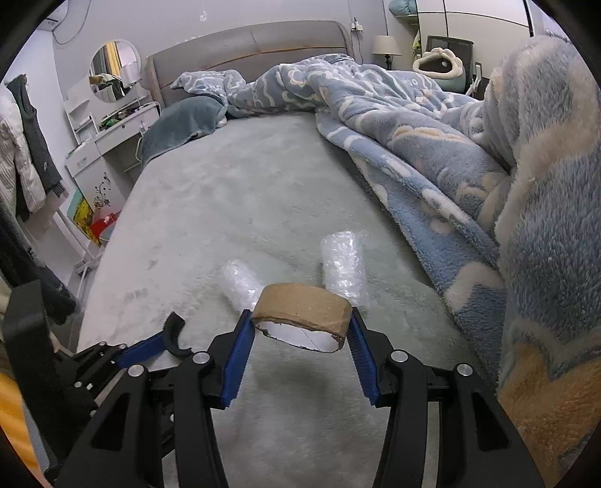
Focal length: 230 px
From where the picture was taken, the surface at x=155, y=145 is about 73.0 centimeters away.
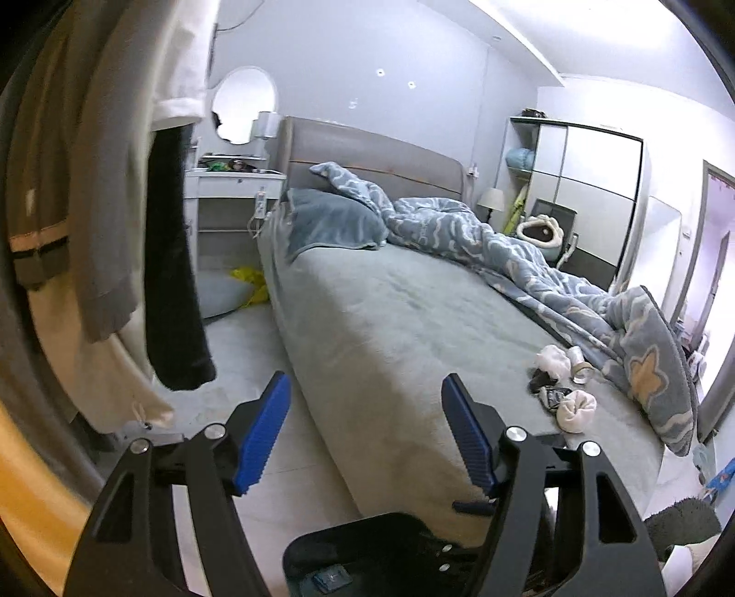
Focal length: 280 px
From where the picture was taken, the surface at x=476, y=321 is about 64.0 centimeters away.
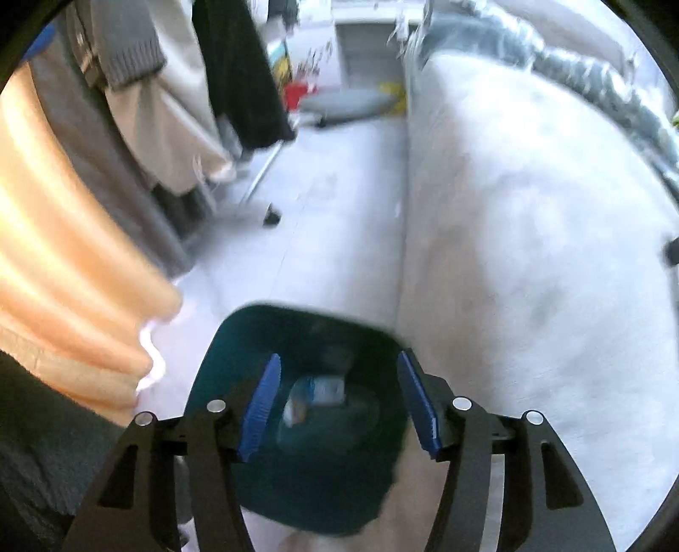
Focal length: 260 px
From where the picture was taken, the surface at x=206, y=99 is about 32.4 centimeters away.
